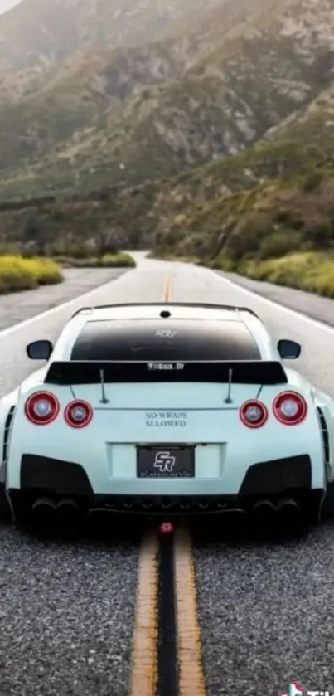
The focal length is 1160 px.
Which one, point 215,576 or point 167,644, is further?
point 215,576

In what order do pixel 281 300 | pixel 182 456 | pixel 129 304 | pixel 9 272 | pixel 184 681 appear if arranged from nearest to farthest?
pixel 184 681 → pixel 182 456 → pixel 129 304 → pixel 281 300 → pixel 9 272

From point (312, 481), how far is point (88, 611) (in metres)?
1.69

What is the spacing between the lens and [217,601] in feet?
18.0

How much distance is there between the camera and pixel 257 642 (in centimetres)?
487

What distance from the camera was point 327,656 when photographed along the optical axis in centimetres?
468

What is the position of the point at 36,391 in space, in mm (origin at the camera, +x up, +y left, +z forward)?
(-244, 723, 6457)

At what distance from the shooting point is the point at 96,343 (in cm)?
745

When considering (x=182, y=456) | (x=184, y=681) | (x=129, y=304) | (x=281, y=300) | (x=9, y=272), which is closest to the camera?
(x=184, y=681)

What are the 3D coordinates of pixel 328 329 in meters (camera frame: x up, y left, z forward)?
(0.36, -3.23, 23.25)

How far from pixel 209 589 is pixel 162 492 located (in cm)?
73

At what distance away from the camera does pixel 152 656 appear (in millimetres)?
4699

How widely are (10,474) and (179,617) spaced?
5.48 feet

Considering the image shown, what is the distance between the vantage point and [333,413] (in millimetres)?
7305

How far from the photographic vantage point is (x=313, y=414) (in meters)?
6.57

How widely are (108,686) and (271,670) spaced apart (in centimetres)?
64

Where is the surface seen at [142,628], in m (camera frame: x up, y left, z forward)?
(-1.22, 0.11, 5.06)

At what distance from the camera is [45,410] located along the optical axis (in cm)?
645

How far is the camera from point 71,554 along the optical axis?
20.8 feet

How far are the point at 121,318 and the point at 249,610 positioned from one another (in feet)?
9.62

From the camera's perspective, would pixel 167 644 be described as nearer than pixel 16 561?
Yes

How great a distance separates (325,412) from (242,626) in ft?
7.59
